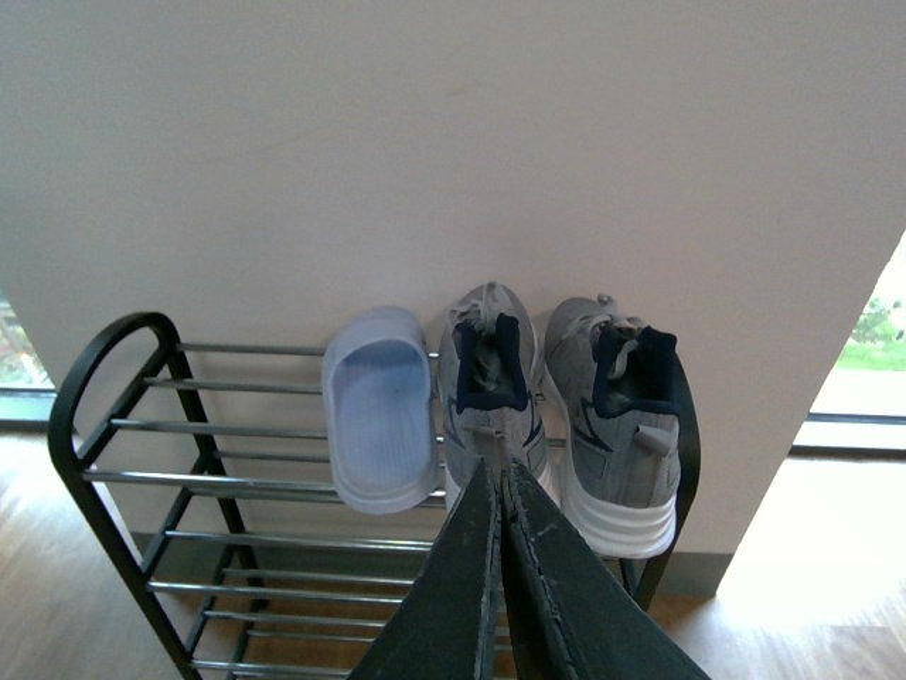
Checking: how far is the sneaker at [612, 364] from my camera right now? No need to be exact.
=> Roughly 0.39 metres.
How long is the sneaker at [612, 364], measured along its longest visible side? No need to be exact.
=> It's 0.19 metres long.
